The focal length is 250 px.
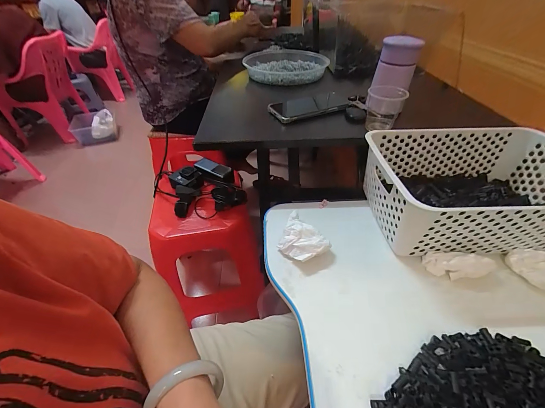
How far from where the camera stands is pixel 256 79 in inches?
27.72

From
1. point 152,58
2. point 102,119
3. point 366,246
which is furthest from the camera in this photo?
point 102,119

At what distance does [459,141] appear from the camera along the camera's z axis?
460 millimetres

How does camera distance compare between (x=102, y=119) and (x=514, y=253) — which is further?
(x=102, y=119)

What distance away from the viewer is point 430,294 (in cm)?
33.2

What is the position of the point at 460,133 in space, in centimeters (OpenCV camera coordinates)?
(33.8, -12.7, 45.3)

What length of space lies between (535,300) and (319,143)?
371 millimetres

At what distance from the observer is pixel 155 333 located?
26.4 cm

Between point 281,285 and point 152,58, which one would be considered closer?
point 281,285

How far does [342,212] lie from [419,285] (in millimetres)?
164

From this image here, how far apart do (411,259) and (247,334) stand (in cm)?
28.7

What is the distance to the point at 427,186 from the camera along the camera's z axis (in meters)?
0.442

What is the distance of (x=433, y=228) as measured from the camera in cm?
32.3

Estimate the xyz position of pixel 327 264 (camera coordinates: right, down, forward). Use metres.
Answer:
(0.082, 0.090, 0.373)

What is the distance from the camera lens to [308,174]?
1765 mm

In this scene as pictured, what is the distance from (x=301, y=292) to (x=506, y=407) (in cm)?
21.8

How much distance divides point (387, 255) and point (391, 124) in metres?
0.246

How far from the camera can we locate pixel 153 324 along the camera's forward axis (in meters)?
0.271

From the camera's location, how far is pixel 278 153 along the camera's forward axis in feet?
5.534

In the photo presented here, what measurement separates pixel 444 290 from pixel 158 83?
1.073 meters

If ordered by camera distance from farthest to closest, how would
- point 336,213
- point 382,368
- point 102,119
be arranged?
1. point 102,119
2. point 336,213
3. point 382,368

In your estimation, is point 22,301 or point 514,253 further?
point 514,253

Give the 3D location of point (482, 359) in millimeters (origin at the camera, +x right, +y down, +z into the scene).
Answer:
(223, 165, 266)
